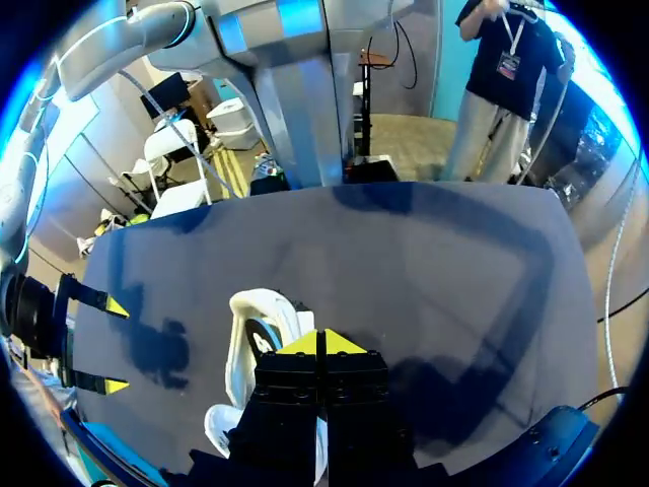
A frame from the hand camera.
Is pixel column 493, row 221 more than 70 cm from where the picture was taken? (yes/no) no
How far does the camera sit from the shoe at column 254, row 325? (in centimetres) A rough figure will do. 21
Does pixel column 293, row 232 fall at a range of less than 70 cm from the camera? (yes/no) yes
